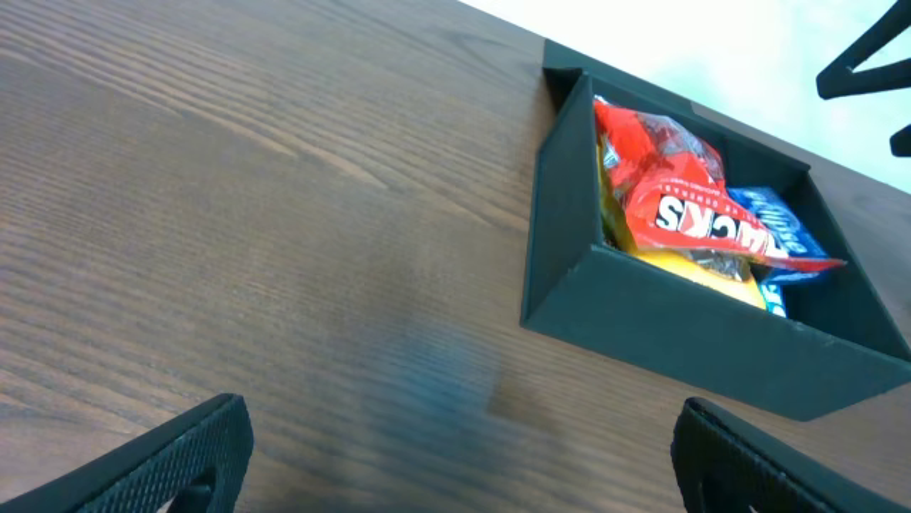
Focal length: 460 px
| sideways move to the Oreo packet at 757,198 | Right: 22 cm. |
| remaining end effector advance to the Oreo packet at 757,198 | 25 cm. |
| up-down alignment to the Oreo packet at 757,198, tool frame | Down: 4 cm. |
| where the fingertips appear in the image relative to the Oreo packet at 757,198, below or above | Below. |
